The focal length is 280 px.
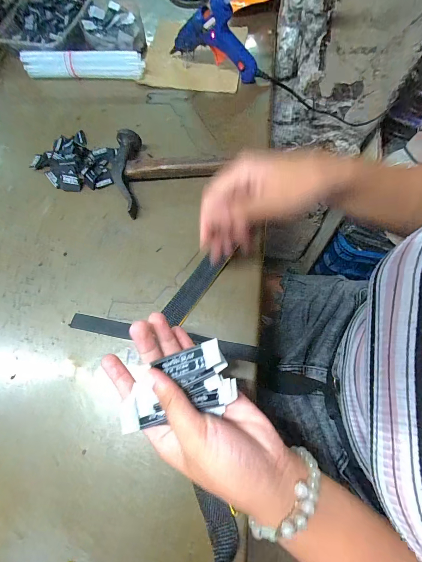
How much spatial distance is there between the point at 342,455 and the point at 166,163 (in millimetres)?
432

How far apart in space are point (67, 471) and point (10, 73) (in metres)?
0.610

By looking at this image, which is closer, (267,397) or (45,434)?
(45,434)

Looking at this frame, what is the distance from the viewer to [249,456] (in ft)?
0.563

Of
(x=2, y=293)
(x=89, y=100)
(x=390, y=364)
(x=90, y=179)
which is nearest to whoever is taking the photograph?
(x=390, y=364)

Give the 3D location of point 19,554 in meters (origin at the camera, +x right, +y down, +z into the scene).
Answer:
(-0.166, 0.237, 0.240)

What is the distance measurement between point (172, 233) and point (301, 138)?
38.6 centimetres

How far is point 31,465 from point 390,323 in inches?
13.41

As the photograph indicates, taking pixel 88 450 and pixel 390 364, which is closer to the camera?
pixel 390 364

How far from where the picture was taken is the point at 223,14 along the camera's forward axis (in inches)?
14.86

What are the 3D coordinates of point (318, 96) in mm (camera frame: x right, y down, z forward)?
(183, -316, 473)

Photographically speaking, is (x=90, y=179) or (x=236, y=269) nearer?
(x=236, y=269)

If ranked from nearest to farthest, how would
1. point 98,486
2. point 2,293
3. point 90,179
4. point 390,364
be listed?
point 390,364 < point 98,486 < point 2,293 < point 90,179

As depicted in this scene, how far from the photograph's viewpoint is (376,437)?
0.191 m

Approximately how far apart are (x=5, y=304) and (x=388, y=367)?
383 millimetres

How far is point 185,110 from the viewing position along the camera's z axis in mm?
424

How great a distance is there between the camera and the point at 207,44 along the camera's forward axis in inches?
16.37

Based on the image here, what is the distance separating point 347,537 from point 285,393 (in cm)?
20.6

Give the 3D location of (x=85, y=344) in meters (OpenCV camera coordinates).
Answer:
(-0.136, 0.069, 0.300)

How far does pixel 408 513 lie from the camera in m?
0.159

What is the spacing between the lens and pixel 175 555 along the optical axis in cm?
23.4

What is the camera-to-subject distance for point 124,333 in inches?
11.83

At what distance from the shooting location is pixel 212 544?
232 millimetres
